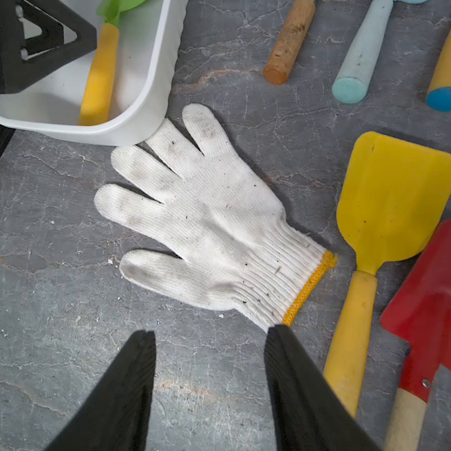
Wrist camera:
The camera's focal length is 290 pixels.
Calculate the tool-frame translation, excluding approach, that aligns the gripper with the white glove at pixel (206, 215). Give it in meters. Left 0.005 meters / down 0.044 meters.
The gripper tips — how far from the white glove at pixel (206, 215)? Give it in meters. 0.159 meters.
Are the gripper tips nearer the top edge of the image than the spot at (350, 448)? Yes.
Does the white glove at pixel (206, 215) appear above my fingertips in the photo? Yes.
